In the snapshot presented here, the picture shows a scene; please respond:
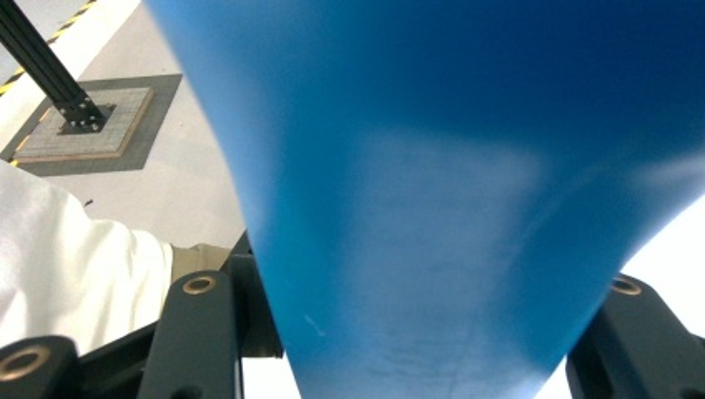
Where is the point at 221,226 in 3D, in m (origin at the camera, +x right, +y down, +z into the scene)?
(-0.459, 0.099, 1.278)

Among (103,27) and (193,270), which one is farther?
(103,27)

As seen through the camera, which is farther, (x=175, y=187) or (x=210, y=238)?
(x=175, y=187)

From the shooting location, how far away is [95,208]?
1.37 m

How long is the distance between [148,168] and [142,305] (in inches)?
51.82

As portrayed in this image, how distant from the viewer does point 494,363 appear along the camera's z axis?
0.223 feet

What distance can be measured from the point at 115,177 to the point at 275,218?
1723mm

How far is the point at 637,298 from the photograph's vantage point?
70 millimetres

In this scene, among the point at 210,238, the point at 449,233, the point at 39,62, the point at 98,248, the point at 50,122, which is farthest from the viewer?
the point at 50,122

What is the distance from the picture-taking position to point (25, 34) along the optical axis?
1.35m

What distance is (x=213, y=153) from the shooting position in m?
1.54

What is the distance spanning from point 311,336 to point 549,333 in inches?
1.71

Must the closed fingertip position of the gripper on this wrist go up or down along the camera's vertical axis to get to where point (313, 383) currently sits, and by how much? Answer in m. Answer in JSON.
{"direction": "down", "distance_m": 0.036}

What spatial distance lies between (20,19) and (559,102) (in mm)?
1897

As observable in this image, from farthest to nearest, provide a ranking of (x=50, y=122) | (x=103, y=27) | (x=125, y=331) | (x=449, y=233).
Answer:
(x=103, y=27) → (x=50, y=122) → (x=125, y=331) → (x=449, y=233)

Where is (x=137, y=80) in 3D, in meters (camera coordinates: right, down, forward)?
(-1.176, -0.648, 1.967)

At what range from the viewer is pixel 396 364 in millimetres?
69

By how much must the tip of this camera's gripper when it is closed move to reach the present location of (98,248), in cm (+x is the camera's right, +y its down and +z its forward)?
(-28.3, 4.7, 27.7)

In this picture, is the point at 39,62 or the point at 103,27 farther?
the point at 103,27

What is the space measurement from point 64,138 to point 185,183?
28.18 inches

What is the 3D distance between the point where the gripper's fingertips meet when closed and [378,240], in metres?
0.06

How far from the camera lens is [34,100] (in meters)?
1.86

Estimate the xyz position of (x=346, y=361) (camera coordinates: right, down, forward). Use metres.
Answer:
(-0.001, 0.032, 0.071)

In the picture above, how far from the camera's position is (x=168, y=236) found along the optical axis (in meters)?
1.26

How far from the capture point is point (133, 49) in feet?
7.46

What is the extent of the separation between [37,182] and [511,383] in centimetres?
46.3

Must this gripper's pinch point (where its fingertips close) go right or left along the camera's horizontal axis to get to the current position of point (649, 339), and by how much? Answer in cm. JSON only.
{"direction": "right", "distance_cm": 4.1}
